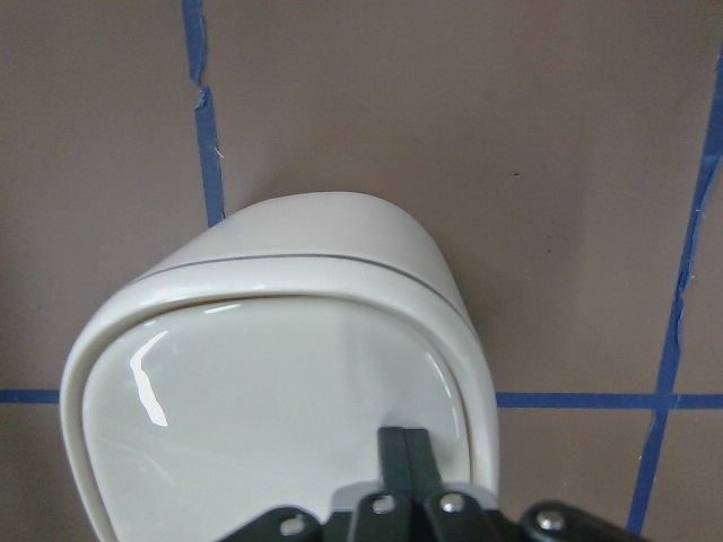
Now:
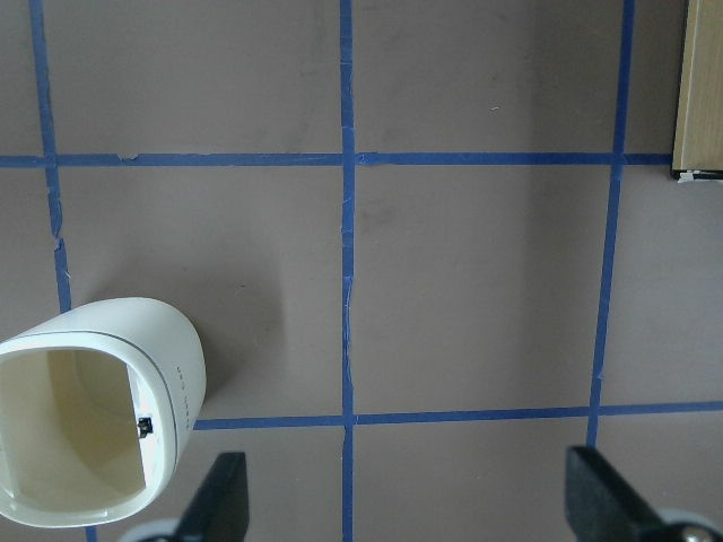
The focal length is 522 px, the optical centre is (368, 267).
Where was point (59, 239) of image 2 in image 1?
[203, 89]
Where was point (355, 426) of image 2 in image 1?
[672, 411]
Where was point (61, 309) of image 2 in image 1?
[210, 215]
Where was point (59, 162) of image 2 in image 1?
out of view
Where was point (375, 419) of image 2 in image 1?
[708, 402]
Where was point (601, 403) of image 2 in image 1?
out of view
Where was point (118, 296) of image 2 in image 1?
[301, 191]
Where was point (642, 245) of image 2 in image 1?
out of view
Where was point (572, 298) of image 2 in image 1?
out of view
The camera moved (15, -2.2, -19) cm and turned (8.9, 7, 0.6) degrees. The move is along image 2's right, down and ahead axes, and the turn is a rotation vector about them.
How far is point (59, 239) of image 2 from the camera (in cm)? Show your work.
Match in image 1: (203, 89)
Lens distortion: small
Corrected for the turn = (203, 89) rotated by (-8.9, -7, -0.6) degrees = (136, 172)
Disparity in x = 136 - 59 = 77 px
Pixels from centre = 136 - 368 = -232 px
Depth = (focal length * move right - pixels from centre * move ahead) / disparity = (522 * 15 - (-232) * (-19)) / 77 = (7830 - 4408) / 77 = 3422 / 77 = 44.4 cm
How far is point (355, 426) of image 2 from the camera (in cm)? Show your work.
Match in image 1: (672, 411)
Lens distortion: small
Corrected for the turn = (672, 411) rotated by (-8.9, -7, -0.6) degrees = (607, 488)
Disparity in x = 607 - 355 = 252 px
Pixels from centre = 607 - 368 = 239 px
Depth = (focal length * move right - pixels from centre * move ahead) / disparity = (522 * 15 - 239 * (-19)) / 252 = (7830 - (-4541)) / 252 = 12371 / 252 = 49.1 cm
